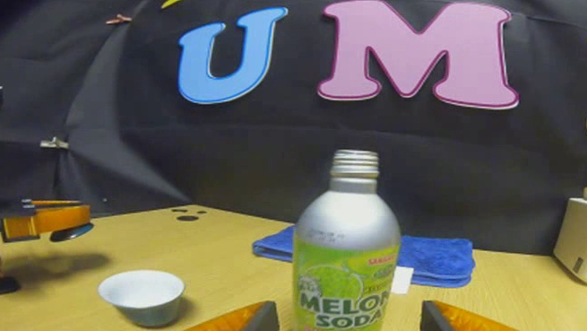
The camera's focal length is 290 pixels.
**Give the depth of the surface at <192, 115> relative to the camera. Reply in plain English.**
The distance from the camera to the surface at <192, 115> comes out to 63.0 cm.

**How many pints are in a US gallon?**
8 pints

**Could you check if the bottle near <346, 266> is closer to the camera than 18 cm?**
yes

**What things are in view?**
A melon soda bottle, a small bowl, a blue towel, gripper fingers, a wooden table, and a black backdrop with large colourful letters.

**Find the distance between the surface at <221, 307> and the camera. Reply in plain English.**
The surface at <221, 307> sits 25.0 cm from the camera.

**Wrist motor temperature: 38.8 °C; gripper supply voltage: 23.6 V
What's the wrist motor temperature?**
The wrist motor temperature is 38.8 °C.

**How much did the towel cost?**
I can't tell the towel's price from the photo.

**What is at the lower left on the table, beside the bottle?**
A small whitish bowl

